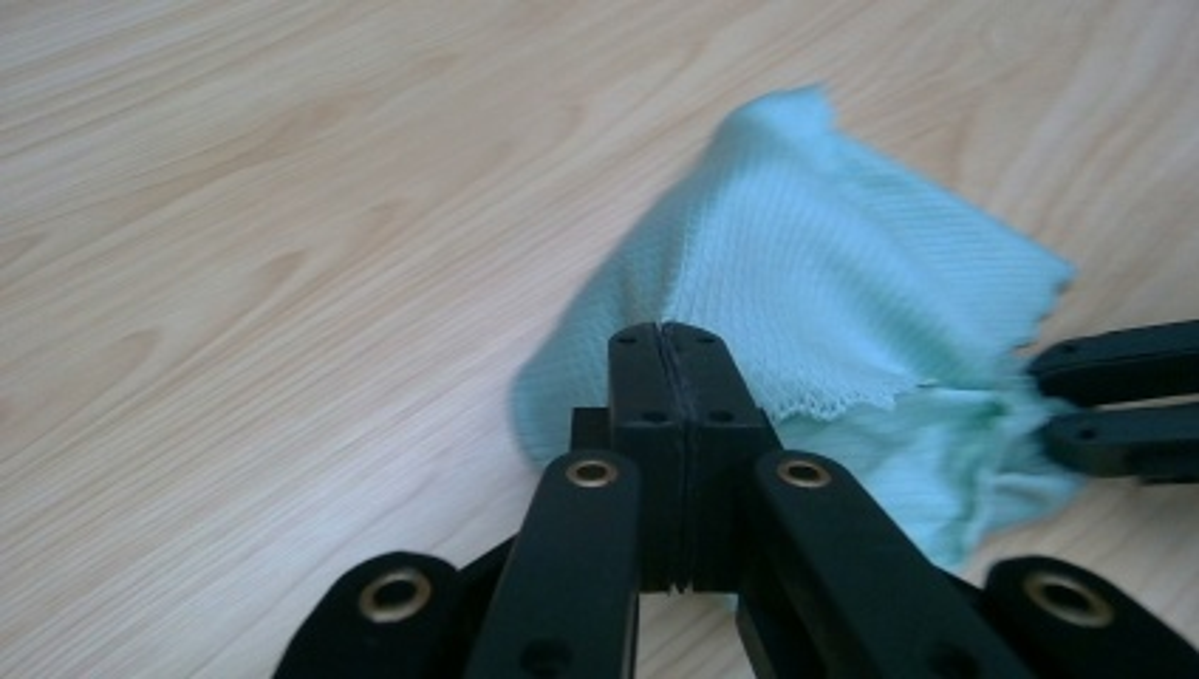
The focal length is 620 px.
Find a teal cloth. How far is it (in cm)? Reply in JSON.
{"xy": [872, 292], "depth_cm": 17.8}
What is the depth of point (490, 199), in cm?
21.8
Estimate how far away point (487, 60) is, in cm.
25.7
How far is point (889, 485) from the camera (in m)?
0.144
